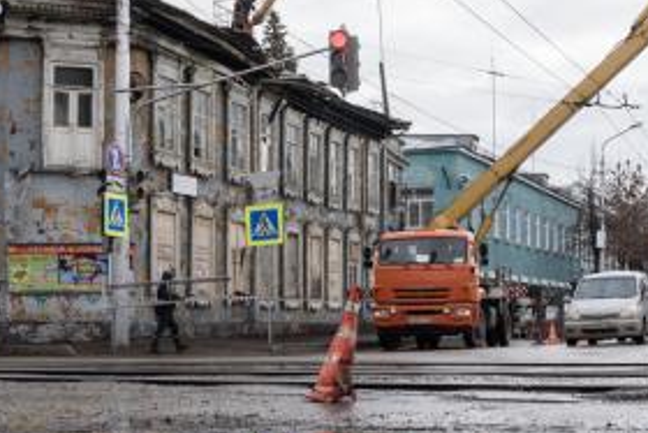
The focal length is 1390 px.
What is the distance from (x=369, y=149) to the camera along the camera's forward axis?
2066 inches

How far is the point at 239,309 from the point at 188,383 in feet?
86.7

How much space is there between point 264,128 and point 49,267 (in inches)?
474

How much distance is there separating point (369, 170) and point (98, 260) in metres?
21.7

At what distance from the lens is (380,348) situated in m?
32.3

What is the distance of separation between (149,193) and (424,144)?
127 feet

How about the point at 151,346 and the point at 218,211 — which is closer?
the point at 151,346

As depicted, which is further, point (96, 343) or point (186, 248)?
point (186, 248)

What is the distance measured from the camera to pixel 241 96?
40.7 metres

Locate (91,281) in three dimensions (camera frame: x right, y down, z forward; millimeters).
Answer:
(-5393, 1501, 31836)

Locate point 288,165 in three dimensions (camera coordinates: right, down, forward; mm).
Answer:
(-1153, -1622, 44278)

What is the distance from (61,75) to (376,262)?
866 centimetres

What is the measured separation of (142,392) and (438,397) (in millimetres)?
2546

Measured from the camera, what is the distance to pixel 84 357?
24.5m

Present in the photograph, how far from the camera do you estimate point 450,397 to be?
10.9 meters

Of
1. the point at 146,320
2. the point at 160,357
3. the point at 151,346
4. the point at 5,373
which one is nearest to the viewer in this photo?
the point at 5,373

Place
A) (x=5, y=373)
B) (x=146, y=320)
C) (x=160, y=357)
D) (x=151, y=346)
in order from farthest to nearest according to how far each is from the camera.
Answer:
1. (x=146, y=320)
2. (x=151, y=346)
3. (x=160, y=357)
4. (x=5, y=373)

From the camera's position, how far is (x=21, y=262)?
31.6 m

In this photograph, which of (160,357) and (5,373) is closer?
(5,373)

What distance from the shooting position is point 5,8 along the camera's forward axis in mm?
31956

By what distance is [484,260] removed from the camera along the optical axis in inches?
1295

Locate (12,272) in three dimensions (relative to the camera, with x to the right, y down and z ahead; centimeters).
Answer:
(-718, 128, 3157)

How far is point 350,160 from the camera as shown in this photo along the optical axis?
166ft
